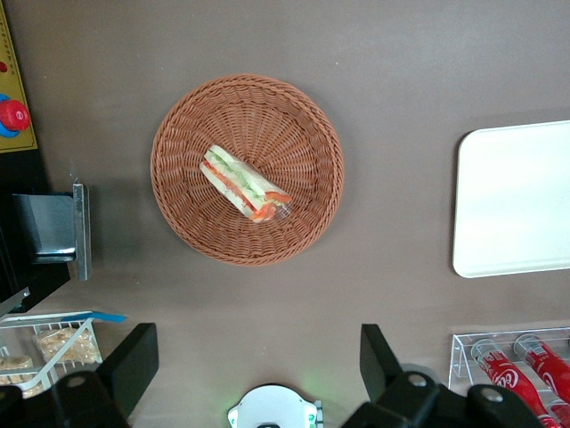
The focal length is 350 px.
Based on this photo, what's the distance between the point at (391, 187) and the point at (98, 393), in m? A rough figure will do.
about 0.55 m

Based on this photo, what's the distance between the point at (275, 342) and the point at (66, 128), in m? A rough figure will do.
about 0.53 m

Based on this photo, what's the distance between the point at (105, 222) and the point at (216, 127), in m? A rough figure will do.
about 0.26 m

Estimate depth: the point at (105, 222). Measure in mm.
about 604 mm

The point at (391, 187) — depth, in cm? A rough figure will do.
about 58 cm

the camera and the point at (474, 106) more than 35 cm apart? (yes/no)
yes

